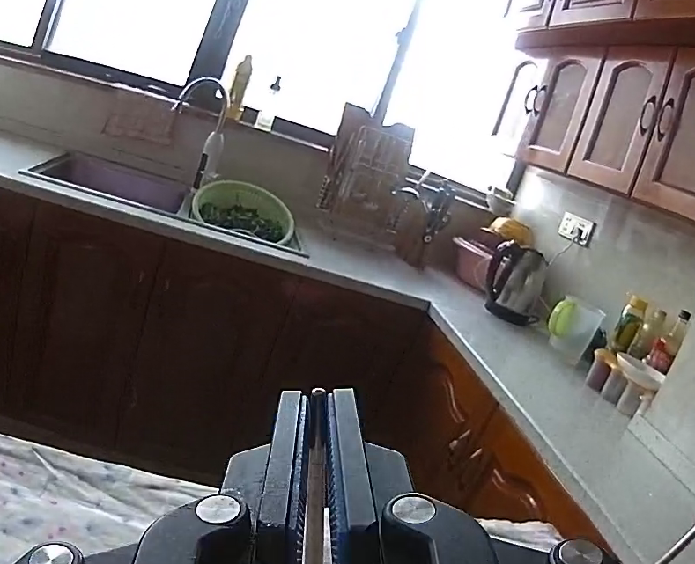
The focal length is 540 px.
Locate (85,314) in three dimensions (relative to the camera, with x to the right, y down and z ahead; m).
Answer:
(-0.688, 0.089, 1.313)

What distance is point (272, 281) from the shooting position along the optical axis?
137.9 cm

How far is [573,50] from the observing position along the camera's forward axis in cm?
154.2

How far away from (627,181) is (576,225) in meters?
0.60

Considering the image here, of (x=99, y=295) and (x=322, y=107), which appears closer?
(x=99, y=295)

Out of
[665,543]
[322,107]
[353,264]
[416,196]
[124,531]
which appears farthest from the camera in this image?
[322,107]

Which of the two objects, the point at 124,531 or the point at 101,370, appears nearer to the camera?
the point at 124,531

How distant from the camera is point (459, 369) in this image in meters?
1.26

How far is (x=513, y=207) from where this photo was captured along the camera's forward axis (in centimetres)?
220.3

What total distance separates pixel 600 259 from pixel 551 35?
0.75 metres

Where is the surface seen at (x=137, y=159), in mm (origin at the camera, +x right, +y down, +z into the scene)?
(-707, -414, 1716)

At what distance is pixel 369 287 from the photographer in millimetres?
1437

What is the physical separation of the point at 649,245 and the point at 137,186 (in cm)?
158.2

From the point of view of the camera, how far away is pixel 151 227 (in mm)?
1269

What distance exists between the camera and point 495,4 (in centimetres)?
189.4

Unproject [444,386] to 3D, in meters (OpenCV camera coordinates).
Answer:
(0.235, 0.253, 1.287)

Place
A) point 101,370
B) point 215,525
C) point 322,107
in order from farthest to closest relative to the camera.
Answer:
point 322,107
point 101,370
point 215,525

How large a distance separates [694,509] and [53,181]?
1.63 meters

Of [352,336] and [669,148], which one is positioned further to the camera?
[352,336]

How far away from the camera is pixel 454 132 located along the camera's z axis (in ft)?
6.96

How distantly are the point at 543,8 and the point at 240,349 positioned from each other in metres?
1.43

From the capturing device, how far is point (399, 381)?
1.51 m

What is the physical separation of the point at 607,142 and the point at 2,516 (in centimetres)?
151.8
